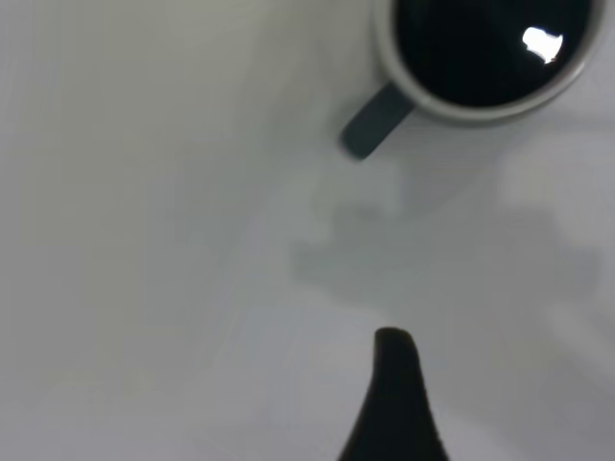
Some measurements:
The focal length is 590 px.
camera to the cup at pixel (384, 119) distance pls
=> Around 30.1 cm
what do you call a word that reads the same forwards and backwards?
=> a palindrome
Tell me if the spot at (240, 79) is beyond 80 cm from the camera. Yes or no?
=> No
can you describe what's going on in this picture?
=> a dark round mug-like object with a pale rim and a dark handle sits on a plain, pale grey surface, partly cut off at the top. a dark, blurry finger-like shape pokes in from the bottom, probably part of the gripper. there are soft shadows and reflections on the surface.
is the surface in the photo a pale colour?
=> yes, it's pale grey or white
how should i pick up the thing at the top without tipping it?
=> grip it by the handle or rim and keep it level, in case there's liquid inside.
